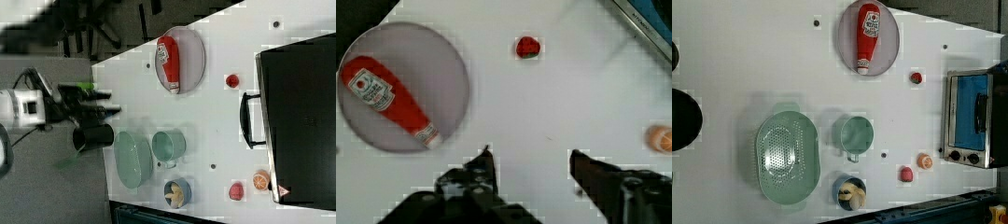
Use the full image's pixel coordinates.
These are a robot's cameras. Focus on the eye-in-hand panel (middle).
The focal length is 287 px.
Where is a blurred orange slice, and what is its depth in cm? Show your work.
Position in the image: (660, 138)
Edges: (657, 124), (657, 151)
Size in the image = 151 − 124 = 27 px
Physical size ≈ 5.3 cm
Depth = focal length × physical size / size in the image = 287 × 5.3 / 27 = 56.3 cm
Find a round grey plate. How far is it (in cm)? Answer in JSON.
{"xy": [449, 70], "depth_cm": 53.3}
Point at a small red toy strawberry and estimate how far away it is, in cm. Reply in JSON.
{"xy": [527, 47], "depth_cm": 55.2}
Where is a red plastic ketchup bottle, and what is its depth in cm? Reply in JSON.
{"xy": [388, 100], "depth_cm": 48.7}
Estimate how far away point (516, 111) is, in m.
0.558
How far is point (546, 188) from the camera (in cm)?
55.7
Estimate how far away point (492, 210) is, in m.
0.088
